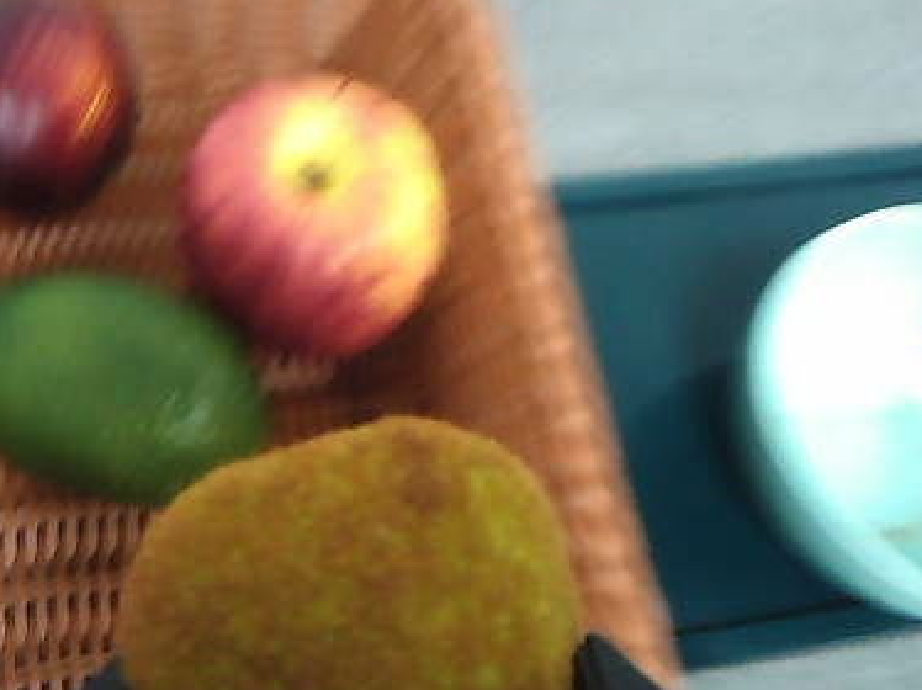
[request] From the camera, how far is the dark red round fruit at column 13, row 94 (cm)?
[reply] Close to 28.8cm.
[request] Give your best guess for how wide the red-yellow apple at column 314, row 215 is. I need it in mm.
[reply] The red-yellow apple at column 314, row 215: about 66mm.
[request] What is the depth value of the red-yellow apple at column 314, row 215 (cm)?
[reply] Estimated at 27.3cm.
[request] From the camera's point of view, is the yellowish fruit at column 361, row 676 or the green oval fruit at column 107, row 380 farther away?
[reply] It's the green oval fruit.
